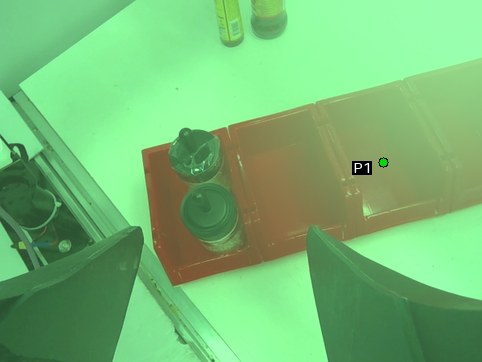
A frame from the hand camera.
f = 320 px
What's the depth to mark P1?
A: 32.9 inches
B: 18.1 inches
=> B
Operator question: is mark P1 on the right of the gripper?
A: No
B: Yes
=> B
